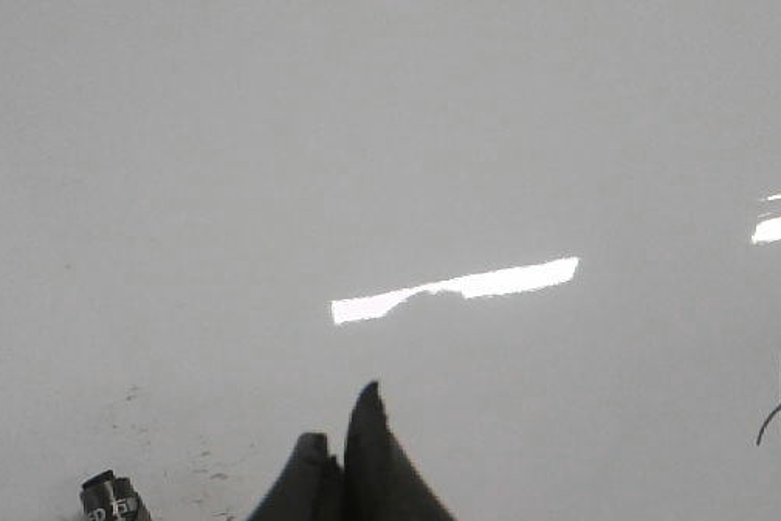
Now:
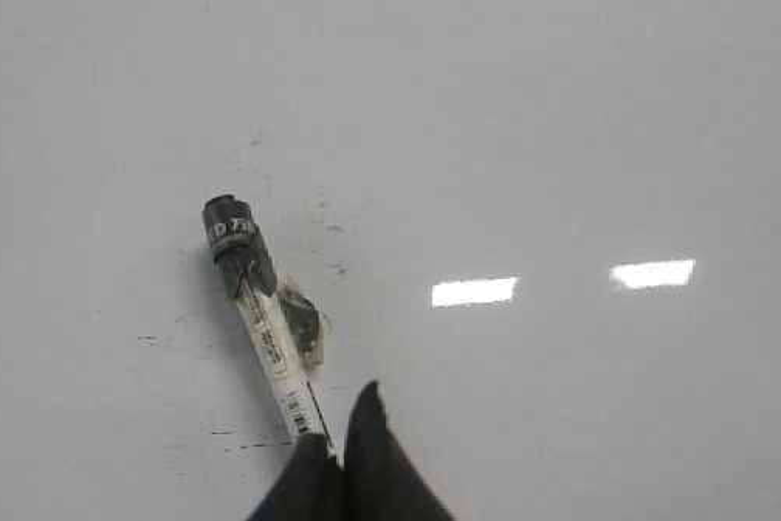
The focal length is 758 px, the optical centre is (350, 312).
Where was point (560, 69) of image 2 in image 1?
[422, 297]
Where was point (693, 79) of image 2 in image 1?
[543, 298]
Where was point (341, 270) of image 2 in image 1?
[229, 518]
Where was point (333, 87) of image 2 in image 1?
[205, 334]
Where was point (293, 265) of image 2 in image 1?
[179, 519]
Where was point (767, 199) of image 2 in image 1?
[619, 402]
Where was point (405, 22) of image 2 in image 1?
[270, 264]
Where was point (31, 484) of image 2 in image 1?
out of view
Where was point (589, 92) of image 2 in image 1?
[451, 317]
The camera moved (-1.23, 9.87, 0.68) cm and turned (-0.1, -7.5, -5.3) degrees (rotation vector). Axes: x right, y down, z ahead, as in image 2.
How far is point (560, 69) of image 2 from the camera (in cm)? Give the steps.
Same point in image 1: (422, 297)
Lens distortion: small
Without the rotation = (422, 297) rotated by (0.1, 7.5, 5.3) degrees = (525, 307)
Disparity in y = 307 - 69 = 238 px
Pixels from centre = 307 - 312 = -5 px
Depth = (focal length × move down - pixels from centre × move ahead) / disparity = (758 × 9.87 - (-5) × 0.68) / 238 = (7481.46 - (-3.4)) / 238 = 7484.86 / 238 = 31.4 cm
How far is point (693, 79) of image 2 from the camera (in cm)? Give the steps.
Same point in image 1: (543, 298)
Lens distortion: small
Without the rotation = (543, 298) rotated by (0.1, 7.5, 5.3) degrees = (653, 319)
Disparity in y = 319 - 79 = 240 px
Pixels from centre = 319 - 312 = 7 px
Depth = (focal length × move down - pixels from centre × move ahead) / disparity = (758 × 9.87 - 7 × 0.68) / 240 = (7481.46 - 4.76) / 240 = 7476.7 / 240 = 31.2 cm
